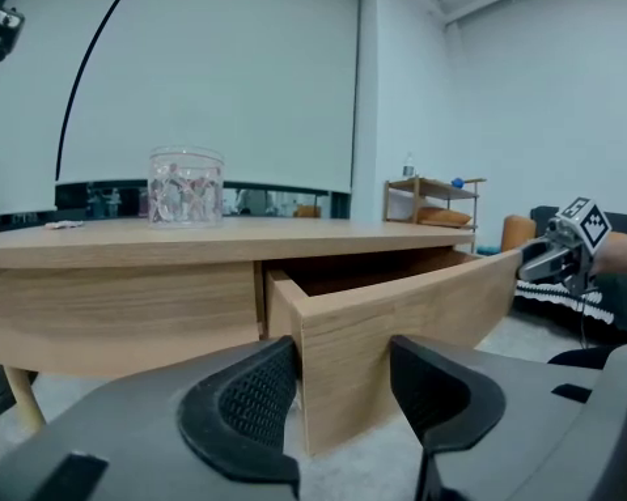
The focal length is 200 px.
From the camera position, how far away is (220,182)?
0.217 meters

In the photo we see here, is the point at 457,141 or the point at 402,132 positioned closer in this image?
the point at 402,132

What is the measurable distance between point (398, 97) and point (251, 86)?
3.026 feet

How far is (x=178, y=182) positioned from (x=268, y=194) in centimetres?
109.7

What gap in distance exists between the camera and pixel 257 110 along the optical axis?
3.054ft

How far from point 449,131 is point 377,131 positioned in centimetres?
85.1

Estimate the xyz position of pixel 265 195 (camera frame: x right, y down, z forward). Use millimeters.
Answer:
(-310, -346, 1220)

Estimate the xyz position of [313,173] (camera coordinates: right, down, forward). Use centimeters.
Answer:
(-0.6, -46.5, 113.9)

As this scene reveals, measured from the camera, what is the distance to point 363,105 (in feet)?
3.586

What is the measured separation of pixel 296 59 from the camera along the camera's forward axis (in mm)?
925

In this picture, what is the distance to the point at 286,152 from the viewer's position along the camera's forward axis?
1048 mm

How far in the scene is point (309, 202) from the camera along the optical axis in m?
1.348

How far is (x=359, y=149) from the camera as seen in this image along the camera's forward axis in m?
1.173

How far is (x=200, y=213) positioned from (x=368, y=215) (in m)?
1.068

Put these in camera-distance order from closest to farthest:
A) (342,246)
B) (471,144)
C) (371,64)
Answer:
(342,246), (371,64), (471,144)

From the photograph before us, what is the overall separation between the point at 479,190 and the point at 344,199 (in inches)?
46.03

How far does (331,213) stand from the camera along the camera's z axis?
1470mm

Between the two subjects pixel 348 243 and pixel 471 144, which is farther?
pixel 471 144

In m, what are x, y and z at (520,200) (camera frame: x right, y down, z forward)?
(1.524, -0.362, 0.981)

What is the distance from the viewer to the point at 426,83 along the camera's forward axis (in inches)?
42.74

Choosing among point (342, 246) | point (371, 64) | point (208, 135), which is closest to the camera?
point (342, 246)

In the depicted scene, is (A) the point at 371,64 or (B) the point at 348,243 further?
(A) the point at 371,64

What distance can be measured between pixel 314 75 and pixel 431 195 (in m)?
1.125
